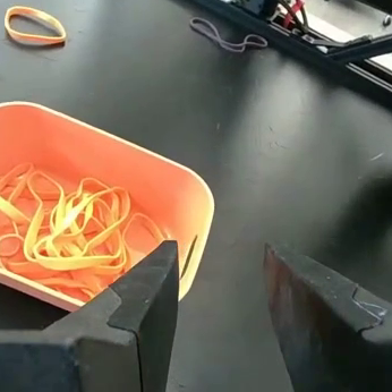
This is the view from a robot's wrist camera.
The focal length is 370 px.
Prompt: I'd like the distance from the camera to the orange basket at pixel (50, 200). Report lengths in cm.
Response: 24.2cm.

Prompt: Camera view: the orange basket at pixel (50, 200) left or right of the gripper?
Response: Left.

